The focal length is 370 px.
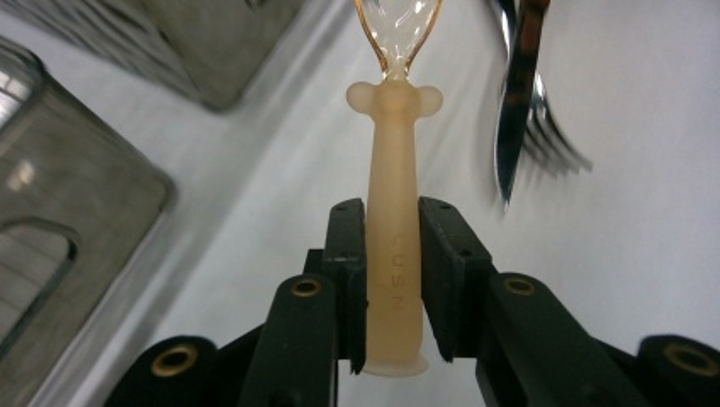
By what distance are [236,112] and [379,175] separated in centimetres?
11.0

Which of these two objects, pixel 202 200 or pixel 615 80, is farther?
pixel 615 80

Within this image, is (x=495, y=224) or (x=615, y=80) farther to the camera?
(x=615, y=80)

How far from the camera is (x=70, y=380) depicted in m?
0.134

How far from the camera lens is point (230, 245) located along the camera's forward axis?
0.152 m

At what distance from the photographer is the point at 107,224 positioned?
0.125 metres

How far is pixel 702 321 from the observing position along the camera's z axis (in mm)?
149

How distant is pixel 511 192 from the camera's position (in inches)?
6.27

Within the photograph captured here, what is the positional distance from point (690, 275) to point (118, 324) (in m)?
0.234

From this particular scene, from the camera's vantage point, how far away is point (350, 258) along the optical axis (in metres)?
0.073

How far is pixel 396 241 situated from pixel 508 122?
108 mm

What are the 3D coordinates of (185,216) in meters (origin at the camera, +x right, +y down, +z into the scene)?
(-0.073, 0.005, 0.154)

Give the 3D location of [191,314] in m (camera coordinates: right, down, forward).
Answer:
(-0.066, 0.043, 0.143)

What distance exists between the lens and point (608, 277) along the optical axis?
0.153 m

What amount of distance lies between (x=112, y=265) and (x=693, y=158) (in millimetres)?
255

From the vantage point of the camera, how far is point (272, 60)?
0.584ft

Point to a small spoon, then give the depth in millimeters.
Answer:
(393,195), 84 millimeters

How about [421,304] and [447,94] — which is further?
[447,94]
